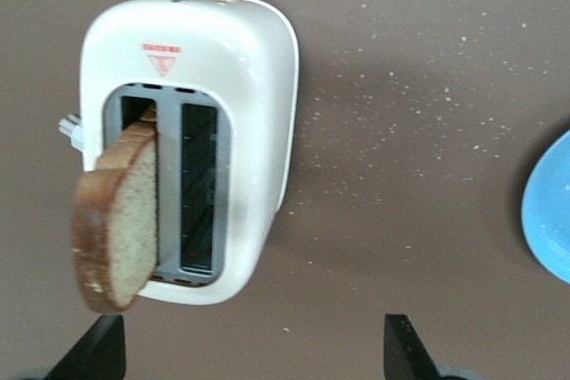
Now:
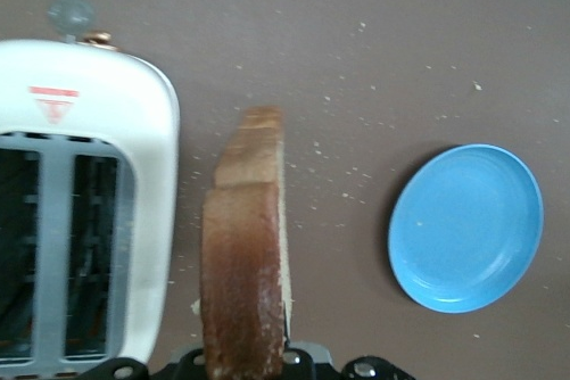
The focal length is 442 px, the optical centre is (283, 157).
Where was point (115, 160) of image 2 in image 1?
[215, 109]
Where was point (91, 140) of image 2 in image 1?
[194, 91]
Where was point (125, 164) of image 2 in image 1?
[222, 113]
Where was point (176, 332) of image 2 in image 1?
[295, 258]
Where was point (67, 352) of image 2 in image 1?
[183, 264]
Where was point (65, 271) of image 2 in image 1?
[178, 200]
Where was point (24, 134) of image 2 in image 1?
[142, 85]
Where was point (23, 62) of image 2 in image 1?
[138, 21]
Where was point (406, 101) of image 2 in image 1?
[569, 42]
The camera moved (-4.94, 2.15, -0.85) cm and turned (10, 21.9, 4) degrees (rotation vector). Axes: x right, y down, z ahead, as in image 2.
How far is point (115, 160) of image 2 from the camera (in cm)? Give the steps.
Match in image 1: (215, 109)
Lens distortion: small
Corrected for the turn = (215, 109) rotated by (-10, -21.9, -4) degrees = (20, 198)
Shift in x = 20 − 115 = -95 px
Pixels from centre = 20 − 283 = -263 px
Depth = (focal length × move right − pixels from centre × move ahead) ÷ shift = (442 × (-4.94) − (-263) × (-0.85)) ÷ (-95) = (-2183.48 − 223.55) ÷ (-95) = -2407.03 ÷ (-95) = 25.3 cm
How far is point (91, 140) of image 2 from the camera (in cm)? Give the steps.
Match in image 1: (194, 91)
Lens distortion: small
Corrected for the turn = (194, 91) rotated by (-10, -21.9, -4) degrees = (-8, 179)
Shift in x = -8 − 91 = -99 px
Pixels from centre = -8 − 283 = -291 px
Depth = (focal length × move right − pixels from centre × move ahead) ÷ shift = (442 × (-4.94) − (-291) × (-0.85)) ÷ (-99) = (-2183.48 − 247.35) ÷ (-99) = -2430.83 ÷ (-99) = 24.6 cm
